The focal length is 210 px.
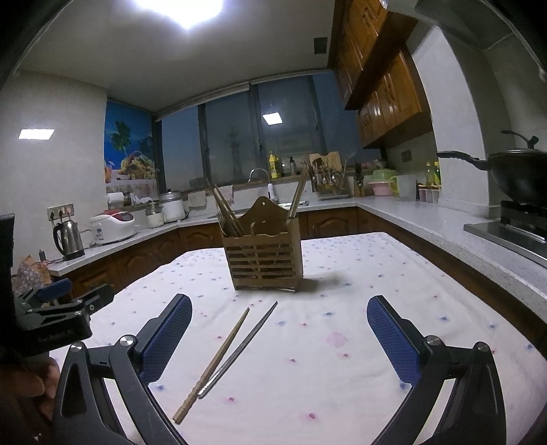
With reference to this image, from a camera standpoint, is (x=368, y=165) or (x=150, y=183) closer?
(x=368, y=165)

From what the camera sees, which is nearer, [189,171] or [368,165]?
[368,165]

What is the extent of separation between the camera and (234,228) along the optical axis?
17.58 inches

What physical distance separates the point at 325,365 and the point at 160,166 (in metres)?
2.788

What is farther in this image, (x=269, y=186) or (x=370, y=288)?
(x=269, y=186)

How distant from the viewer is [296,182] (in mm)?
1953

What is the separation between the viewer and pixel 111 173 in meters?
1.538

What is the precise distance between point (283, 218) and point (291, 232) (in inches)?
2.74

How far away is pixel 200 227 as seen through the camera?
160.9cm

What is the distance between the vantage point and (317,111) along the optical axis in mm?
1939

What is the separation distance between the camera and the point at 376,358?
19.1 cm

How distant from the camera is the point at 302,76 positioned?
6.173 ft

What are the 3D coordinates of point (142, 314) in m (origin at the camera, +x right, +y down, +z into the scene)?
(-0.279, 0.162, 0.346)

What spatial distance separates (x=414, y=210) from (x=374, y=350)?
781 millimetres

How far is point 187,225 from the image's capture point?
162.1cm

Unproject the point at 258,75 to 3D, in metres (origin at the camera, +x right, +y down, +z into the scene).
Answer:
(-0.219, -1.761, 1.829)

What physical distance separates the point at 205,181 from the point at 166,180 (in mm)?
584
